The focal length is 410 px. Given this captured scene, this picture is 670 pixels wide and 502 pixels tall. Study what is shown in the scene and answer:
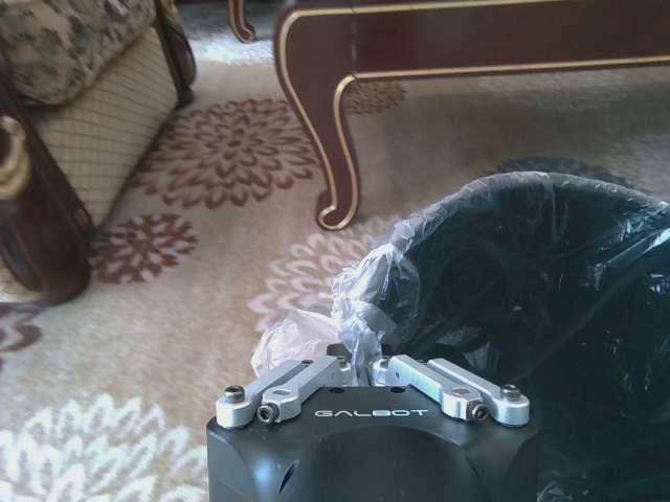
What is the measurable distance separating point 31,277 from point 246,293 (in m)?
0.339

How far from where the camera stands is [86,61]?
2.412 ft

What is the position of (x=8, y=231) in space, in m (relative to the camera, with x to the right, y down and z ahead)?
(-0.488, -0.038, 0.609)

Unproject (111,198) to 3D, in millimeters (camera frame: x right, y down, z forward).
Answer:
(-489, -127, 891)

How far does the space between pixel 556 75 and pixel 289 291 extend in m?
1.214

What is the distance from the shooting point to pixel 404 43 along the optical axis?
1.981ft

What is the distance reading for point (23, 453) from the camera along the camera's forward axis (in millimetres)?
560

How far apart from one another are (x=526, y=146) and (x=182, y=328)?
921mm

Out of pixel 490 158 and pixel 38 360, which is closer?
pixel 38 360

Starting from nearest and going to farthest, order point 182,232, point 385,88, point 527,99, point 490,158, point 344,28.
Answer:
1. point 344,28
2. point 182,232
3. point 490,158
4. point 527,99
5. point 385,88

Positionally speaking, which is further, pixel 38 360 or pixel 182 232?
pixel 182 232

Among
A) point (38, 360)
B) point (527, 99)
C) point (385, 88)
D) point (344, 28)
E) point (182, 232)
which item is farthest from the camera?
point (385, 88)

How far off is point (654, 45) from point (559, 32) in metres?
0.149

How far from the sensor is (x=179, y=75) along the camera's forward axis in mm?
1252

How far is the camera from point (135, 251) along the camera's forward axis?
2.785 feet

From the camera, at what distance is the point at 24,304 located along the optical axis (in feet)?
2.472

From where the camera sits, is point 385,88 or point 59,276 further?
point 385,88

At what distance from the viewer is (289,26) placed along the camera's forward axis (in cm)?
58.9

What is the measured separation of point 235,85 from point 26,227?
0.997m

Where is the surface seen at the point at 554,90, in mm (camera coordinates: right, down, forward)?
(683, -522, 1283)

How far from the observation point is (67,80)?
0.701 m

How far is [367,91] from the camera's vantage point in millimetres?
1340

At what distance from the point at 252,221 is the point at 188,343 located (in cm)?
31.8
